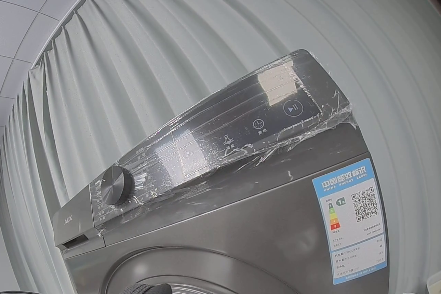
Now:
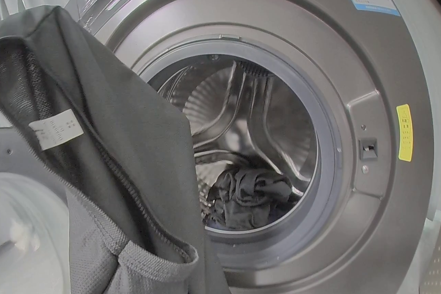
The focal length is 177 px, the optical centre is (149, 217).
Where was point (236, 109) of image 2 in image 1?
hidden
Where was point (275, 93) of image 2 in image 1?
hidden
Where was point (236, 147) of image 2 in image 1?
out of view
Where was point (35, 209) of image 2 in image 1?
out of view
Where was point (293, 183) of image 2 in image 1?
out of view
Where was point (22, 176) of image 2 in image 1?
out of view
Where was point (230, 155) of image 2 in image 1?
out of view
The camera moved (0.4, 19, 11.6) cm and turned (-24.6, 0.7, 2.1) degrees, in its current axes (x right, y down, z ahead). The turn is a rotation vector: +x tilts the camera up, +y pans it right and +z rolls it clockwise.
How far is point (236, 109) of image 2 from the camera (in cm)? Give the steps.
Same point in image 1: hidden, so can't triangulate
Estimated depth ≈ 38.1 cm
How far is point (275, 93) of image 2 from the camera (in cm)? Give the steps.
Same point in image 1: hidden, so can't triangulate
Estimated depth ≈ 32.5 cm
